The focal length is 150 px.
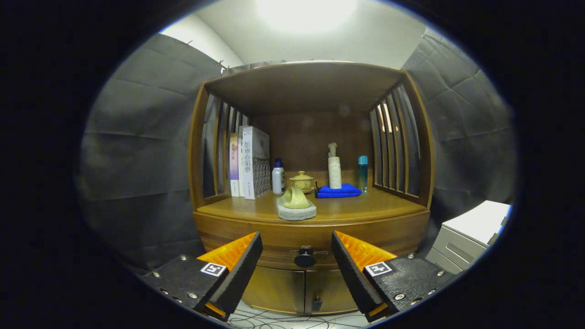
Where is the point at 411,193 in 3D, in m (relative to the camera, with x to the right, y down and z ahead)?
(0.304, 0.070, 0.307)

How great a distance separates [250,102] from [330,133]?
34.0cm

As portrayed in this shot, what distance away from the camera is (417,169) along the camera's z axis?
27.8 centimetres

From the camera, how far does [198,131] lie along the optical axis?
0.966ft

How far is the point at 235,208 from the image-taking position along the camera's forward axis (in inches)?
12.76

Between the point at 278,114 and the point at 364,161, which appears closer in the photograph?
the point at 364,161

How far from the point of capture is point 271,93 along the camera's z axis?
39.7cm

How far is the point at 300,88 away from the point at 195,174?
15.20 inches

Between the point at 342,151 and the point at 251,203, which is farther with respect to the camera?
the point at 342,151

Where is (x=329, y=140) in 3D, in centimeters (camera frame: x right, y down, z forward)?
(13.2, -13.9, 58.3)

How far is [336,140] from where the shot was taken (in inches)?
22.84

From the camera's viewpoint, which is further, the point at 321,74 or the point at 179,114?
the point at 179,114

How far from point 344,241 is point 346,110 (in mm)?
567

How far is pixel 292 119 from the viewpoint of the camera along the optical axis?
594mm

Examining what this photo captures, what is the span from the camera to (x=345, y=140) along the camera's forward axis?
57.5 cm

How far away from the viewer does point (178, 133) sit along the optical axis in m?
0.688

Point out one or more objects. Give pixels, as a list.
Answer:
- small black round drawer knob (305, 258)

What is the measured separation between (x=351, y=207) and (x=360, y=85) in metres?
0.379
